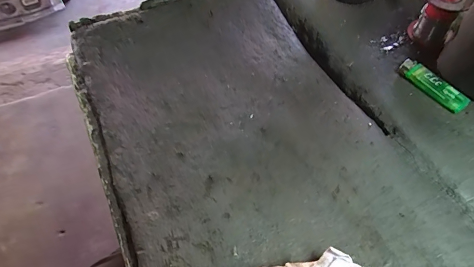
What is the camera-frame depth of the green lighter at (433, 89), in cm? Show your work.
Opposite edges: (402, 63), (464, 109)
Physical size across the view ≈ 8.4 cm
Size in the image = √((464 − 402)² + (109 − 63)²) = 77 px
Focal length ≈ 330 px
Distance = focal length × physical size / size in the image = 330 × 8.4 / 77 = 36.0 cm
